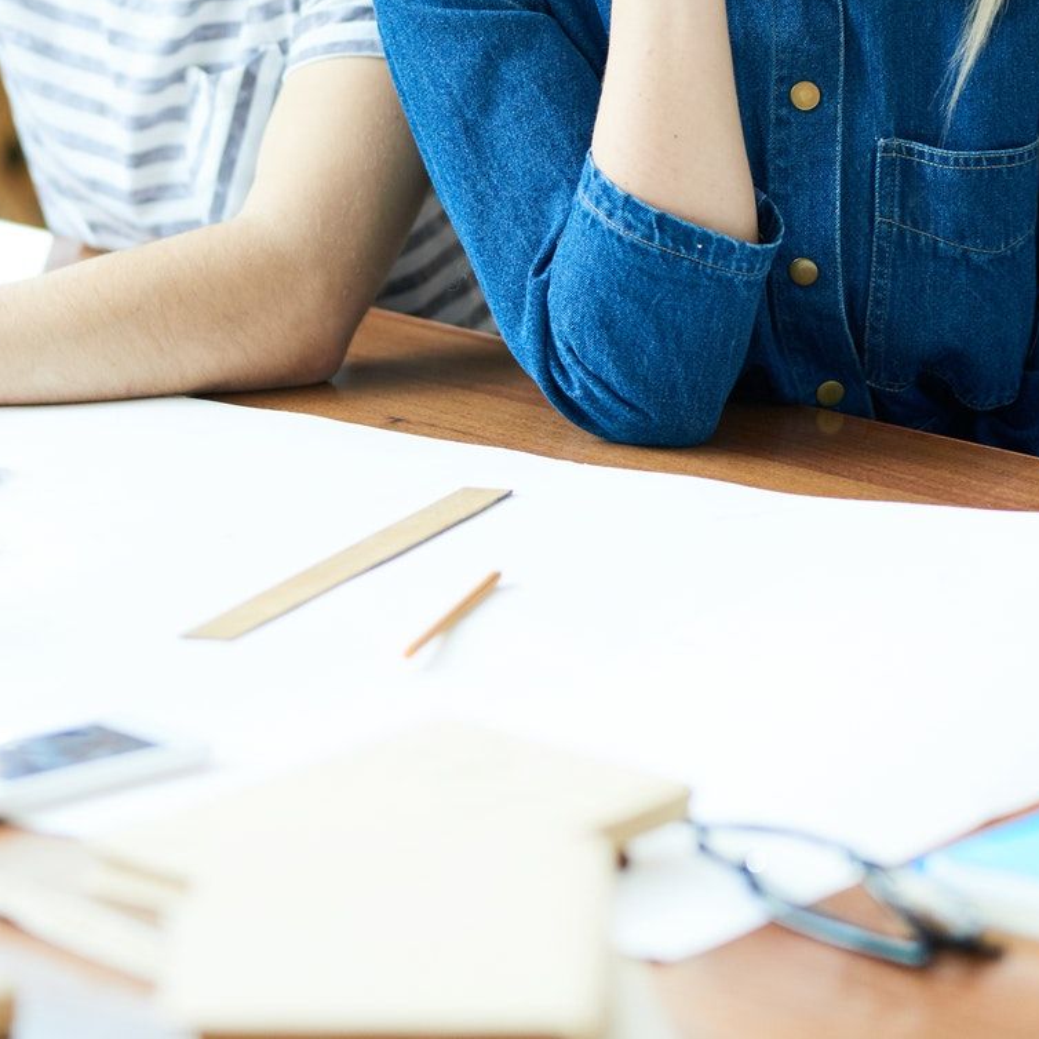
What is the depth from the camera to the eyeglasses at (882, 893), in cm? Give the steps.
Edges: (692, 837), (996, 950)
True size across the line of sight ≈ 14.0 cm
Size in the image = √((996 − 692)² + (950 − 837)²) = 324 px
Focal length ≈ 6660 px
Distance from the camera = focal length × true size / size in the image = 6660 × 14.0 / 324 = 287.8 cm
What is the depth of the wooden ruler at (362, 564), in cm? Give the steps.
Edges: (201, 640), (495, 488)
True size across the line of sight ≈ 15.9 cm
Size in the image = √((495 − 201)² + (640 − 488)²) = 331 px
Distance from the camera = focal length × true size / size in the image = 6660 × 15.9 / 331 = 319.9 cm
